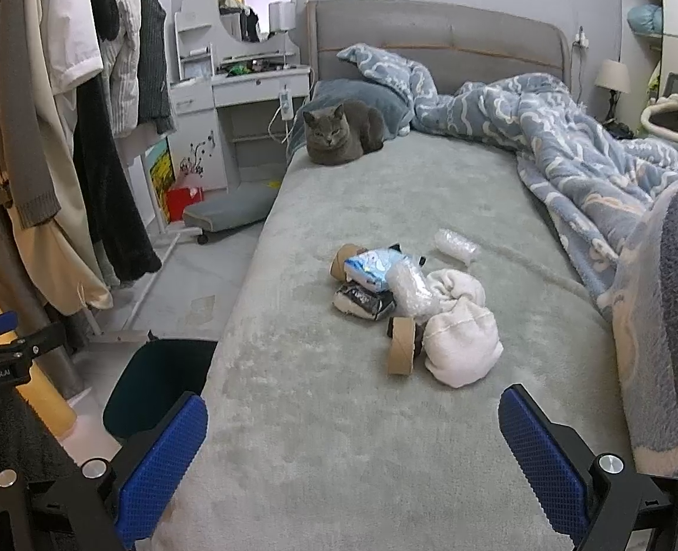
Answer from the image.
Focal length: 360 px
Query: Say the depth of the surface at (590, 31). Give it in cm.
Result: 154.0 cm
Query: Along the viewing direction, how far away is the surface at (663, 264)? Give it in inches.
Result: 7.6 in
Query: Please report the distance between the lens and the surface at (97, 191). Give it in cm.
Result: 64.8 cm
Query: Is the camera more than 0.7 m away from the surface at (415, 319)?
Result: Nope
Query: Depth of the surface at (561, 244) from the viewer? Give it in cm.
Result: 49.6 cm
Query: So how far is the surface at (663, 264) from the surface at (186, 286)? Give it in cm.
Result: 131.6 cm
